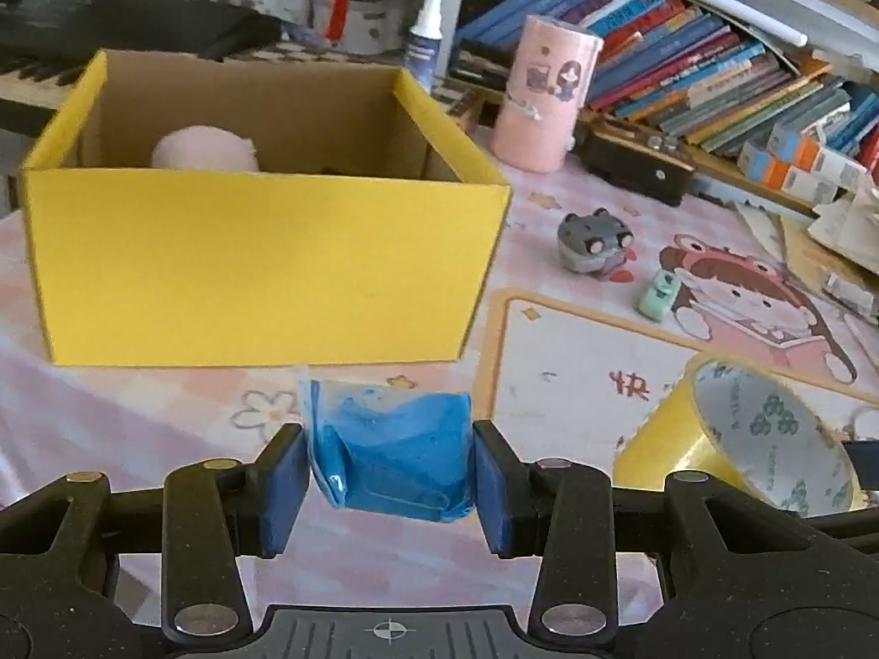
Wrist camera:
- For a 20 centimeters opening, is the pink cylinder narrow enough?
= Yep.
- Estimate depth: the dark wooden case. Answer in centimeters. Just the number.
= 67.8
- How far is the mint green eraser @ (656, 292) from the crumpled blue packet @ (394, 457) (centimeters)? Just the number.
= 39.7
- I'm trying to tell which is farther from the camera, the grey toy car or the crumpled blue packet.
= grey toy car
- In this picture, how far from the camera is the mint green eraser (centimeters)? Just the number.
= 47.0
- Is the yellow cardboard box farther from the camera than the pink cylinder, or is it the other way around?
= pink cylinder
